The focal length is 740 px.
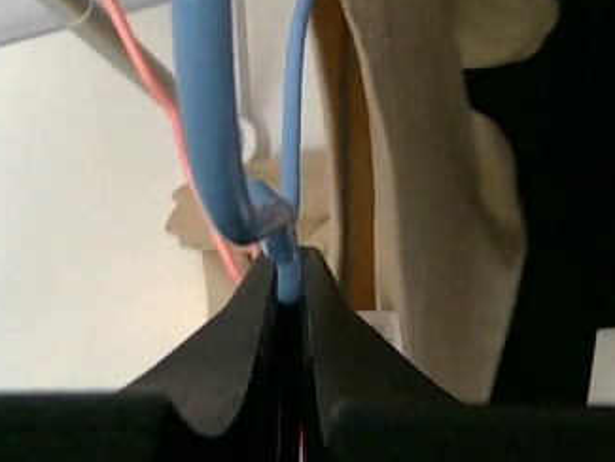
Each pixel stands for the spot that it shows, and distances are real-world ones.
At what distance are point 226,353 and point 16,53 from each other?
812 mm

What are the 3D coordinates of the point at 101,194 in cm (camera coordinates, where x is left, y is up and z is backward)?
(19.8, 3.6, -70.9)

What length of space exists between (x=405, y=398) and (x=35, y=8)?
0.794 metres

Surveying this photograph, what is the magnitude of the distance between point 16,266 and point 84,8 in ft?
1.255

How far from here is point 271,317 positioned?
0.346ft

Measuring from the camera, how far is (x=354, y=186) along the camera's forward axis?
0.680 ft

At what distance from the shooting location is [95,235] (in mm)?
700

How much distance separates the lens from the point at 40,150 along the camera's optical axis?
2.477ft

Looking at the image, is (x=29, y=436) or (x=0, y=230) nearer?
(x=29, y=436)

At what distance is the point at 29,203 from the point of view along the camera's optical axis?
0.741 metres

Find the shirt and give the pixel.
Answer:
[417,124]

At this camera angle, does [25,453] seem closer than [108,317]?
Yes

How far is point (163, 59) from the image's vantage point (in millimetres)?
724

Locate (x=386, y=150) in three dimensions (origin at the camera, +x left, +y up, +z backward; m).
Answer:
(-0.021, 0.022, -0.198)

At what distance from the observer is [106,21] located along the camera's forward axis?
1.441ft

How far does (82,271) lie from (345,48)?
0.549 meters

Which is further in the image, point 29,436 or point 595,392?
point 595,392

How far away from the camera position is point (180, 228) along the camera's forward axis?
63.7 cm
